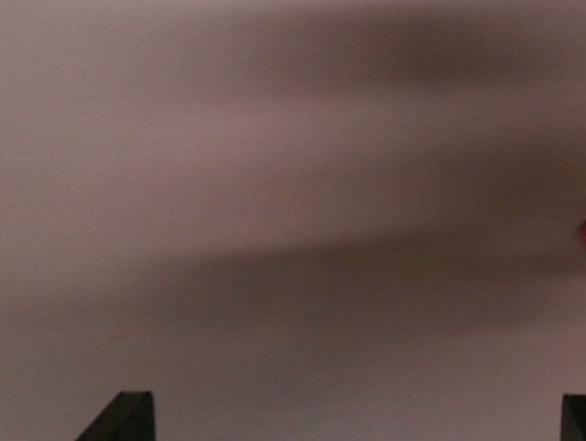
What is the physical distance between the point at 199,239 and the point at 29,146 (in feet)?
0.209

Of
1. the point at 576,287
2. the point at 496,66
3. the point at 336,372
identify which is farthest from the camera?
the point at 336,372

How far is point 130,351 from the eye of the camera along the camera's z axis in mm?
272

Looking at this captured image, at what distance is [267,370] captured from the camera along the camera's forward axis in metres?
0.271

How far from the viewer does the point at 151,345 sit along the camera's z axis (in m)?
0.271

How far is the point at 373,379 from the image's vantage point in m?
0.270

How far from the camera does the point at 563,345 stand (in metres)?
0.258

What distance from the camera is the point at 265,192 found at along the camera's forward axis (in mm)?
244

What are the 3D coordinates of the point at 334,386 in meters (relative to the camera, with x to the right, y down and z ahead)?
(0.017, 0.063, 0.272)

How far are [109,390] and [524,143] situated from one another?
17.9 centimetres

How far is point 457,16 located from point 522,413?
159 millimetres

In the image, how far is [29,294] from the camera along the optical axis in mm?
266

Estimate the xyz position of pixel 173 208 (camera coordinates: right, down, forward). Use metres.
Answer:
(-0.040, -0.005, 0.249)

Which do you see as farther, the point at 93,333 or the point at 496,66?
the point at 93,333

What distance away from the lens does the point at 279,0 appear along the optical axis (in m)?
0.218

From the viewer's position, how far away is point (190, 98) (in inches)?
9.17

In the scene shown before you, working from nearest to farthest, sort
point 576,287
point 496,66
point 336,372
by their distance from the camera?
point 496,66
point 576,287
point 336,372

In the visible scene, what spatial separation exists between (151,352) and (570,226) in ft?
0.529

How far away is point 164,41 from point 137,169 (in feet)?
0.148

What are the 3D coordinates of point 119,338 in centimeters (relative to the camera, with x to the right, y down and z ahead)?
(-6.2, 4.2, 27.0)

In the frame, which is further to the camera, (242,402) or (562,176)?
(242,402)

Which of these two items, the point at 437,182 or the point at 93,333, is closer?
the point at 437,182

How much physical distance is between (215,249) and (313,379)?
64 millimetres
